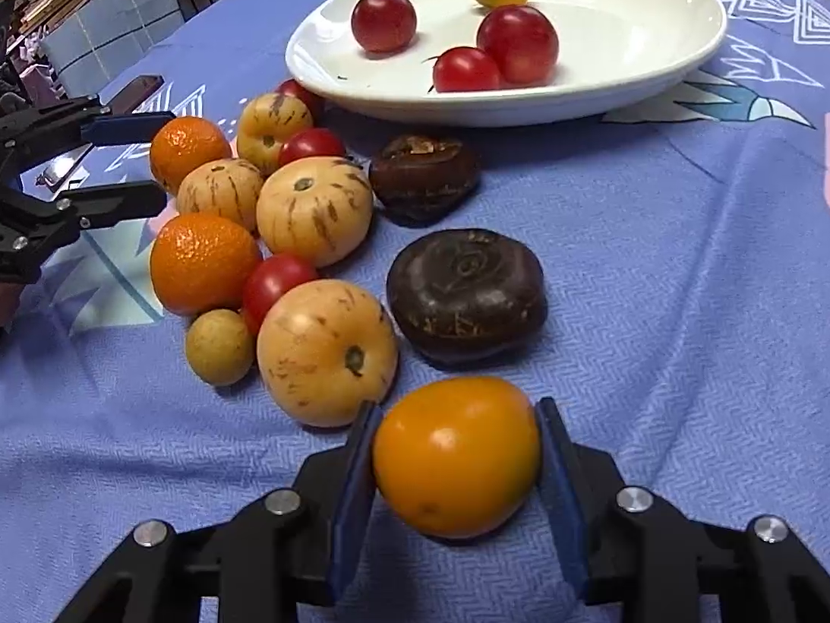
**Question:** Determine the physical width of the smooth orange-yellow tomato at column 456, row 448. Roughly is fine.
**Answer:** Around 4 cm across.

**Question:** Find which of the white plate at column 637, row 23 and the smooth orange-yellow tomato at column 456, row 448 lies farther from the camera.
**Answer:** I think the white plate.

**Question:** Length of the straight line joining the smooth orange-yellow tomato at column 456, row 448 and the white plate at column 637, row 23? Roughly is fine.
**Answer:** Best guess: 27 cm.

